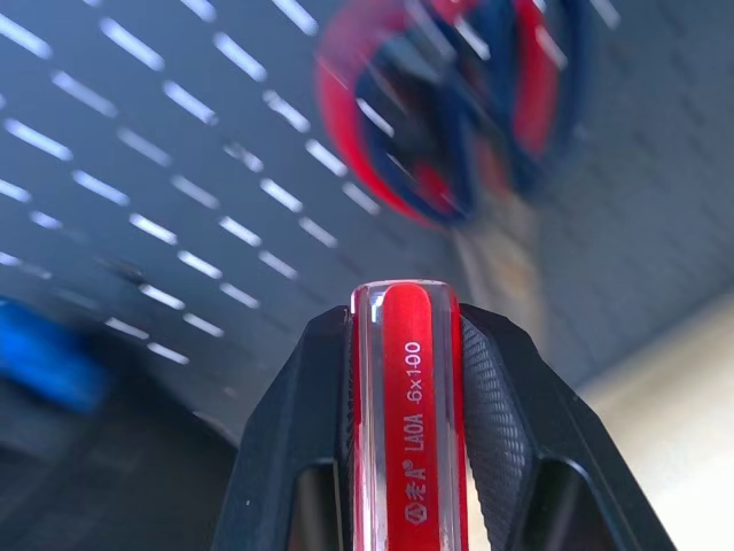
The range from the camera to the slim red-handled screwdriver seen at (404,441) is 8.1cm.
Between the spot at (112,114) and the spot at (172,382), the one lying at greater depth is the spot at (172,382).
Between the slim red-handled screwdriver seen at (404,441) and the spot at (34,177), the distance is 16.0cm.
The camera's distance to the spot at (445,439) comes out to 8.3cm.
